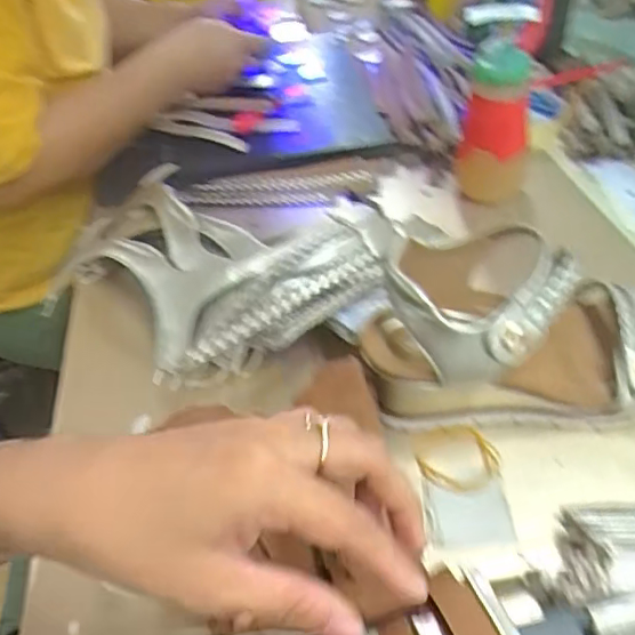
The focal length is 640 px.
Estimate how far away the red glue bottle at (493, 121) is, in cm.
56.1
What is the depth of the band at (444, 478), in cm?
40.3
